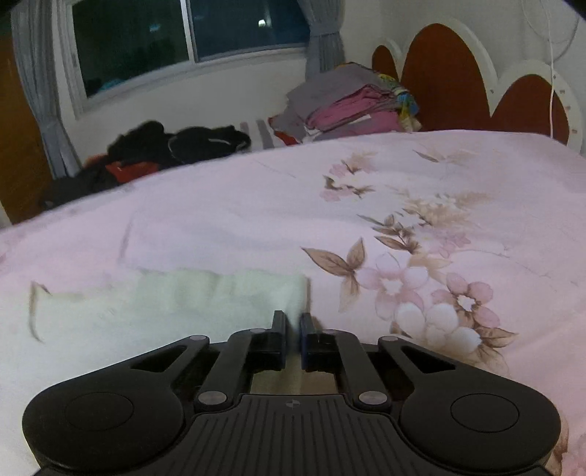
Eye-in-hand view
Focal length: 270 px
Operator: Point (428, 74) or point (160, 295), farther from camera?
Robot: point (428, 74)
Operator: Distance to point (281, 116) exceeds distance to point (395, 325) by how much? Use cm. No need to be exact. Leave out the unit.
Robot: 126
Operator: Is point (310, 335) or point (128, 278) the nearer one?
Robot: point (310, 335)
